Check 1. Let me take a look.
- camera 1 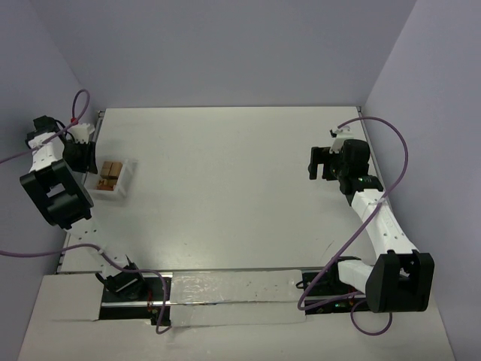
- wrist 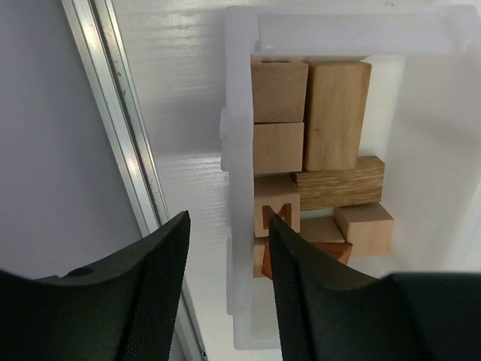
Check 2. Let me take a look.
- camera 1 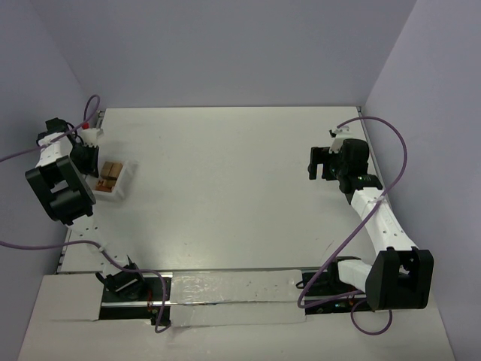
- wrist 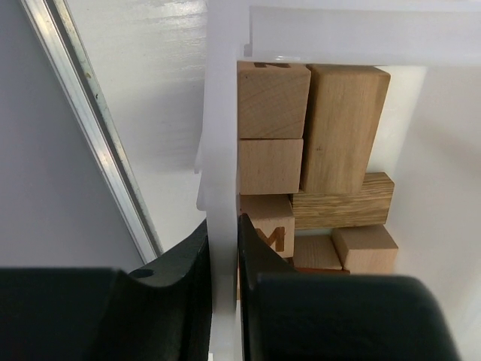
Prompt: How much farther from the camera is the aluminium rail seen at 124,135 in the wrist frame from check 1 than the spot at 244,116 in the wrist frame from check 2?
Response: 77 mm.

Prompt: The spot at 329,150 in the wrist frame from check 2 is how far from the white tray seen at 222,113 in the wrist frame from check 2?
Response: 63 mm.

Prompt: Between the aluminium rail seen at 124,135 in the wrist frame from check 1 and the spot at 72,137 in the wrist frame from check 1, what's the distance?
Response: 34 mm.

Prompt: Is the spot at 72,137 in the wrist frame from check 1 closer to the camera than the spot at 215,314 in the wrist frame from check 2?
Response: No.

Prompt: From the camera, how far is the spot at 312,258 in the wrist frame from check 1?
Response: 88 mm.

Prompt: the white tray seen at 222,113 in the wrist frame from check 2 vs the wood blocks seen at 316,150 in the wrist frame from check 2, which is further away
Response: The wood blocks.

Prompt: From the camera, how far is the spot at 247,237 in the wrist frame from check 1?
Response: 137 mm.

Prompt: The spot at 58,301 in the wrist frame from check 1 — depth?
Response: 47 mm.

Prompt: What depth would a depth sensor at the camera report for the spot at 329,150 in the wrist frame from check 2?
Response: 139 mm.

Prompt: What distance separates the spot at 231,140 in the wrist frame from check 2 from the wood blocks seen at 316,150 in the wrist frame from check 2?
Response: 56 mm.

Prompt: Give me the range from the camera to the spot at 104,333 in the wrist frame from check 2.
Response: 35 mm.

